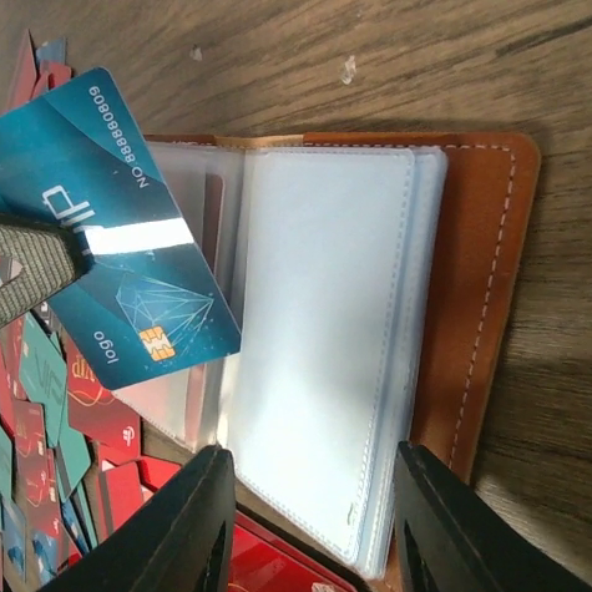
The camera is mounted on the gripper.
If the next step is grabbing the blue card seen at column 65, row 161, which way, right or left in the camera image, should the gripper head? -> Left
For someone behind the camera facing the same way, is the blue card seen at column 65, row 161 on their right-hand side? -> No
